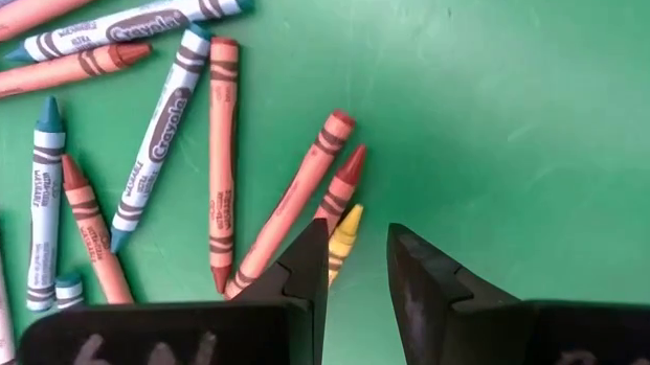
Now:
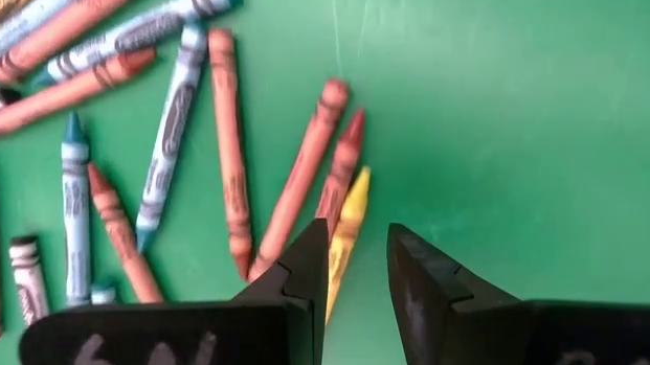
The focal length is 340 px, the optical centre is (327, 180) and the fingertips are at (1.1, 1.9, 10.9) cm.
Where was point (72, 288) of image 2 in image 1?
[35, 279]
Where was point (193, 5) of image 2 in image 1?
[199, 5]
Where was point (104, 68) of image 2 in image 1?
[91, 56]
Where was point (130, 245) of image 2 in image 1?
[103, 243]
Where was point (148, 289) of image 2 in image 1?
[118, 289]
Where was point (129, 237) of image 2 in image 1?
[102, 236]
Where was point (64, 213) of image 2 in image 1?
[31, 201]
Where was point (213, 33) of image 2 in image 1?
[217, 42]
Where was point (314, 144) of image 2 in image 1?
[310, 174]
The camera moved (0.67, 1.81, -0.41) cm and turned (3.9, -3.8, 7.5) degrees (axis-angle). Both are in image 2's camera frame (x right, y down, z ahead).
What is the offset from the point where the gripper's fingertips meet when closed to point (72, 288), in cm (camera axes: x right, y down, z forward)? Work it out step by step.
Same point in image 1: (35, 279)
Lens distortion: small
With the camera's turn undone = (35, 279) rotated by (-3.9, 3.8, -7.5) degrees = (82, 334)
Parallax in y = 334 - 288 = 46 px
Pixels from centre = 334 - 180 = 154 px
Depth = (focal length * move down - pixels from centre * move ahead) / parallax = (340 * 1.81 - 154 * (-0.41)) / 46 = (615.4 - (-63.14)) / 46 = 678.54 / 46 = 14.8 cm
Right of the camera: about -11.3 cm
Down from the camera: about 4.7 cm
Offset = (right, down, depth) - fingertips = (-11.3, 4.7, 14.8) - (1.1, 1.9, 10.9) = (-12.4, 2.8, 3.9) cm
Would closing now pinch that exact spot? no
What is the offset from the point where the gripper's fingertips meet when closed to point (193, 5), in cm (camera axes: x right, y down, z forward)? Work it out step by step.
Same point in image 1: (199, 5)
Lens distortion: small
With the camera's turn undone = (199, 5) rotated by (-3.9, 3.8, -7.5) degrees = (209, 53)
Parallax in y = 53 - 5 = 48 px
Pixels from centre = 53 - 180 = -127 px
Depth = (focal length * move down - pixels from centre * move ahead) / parallax = (340 * 1.81 - (-127) * (-0.41)) / 48 = (615.4 - 52.07) / 48 = 563.33 / 48 = 11.7 cm
Right of the camera = (x - centre x) * depth / focal length = (193 - 327) * 11.7 / 340 = -4.6 cm
Down from the camera = (y - centre y) * depth / focal length = (5 - 180) * 11.7 / 340 = -6.0 cm
Offset = (right, down, depth) - fingertips = (-4.6, -6.0, 11.7) - (1.1, 1.9, 10.9) = (-5.7, -7.9, 0.8) cm
Would closing now pinch that exact spot? no
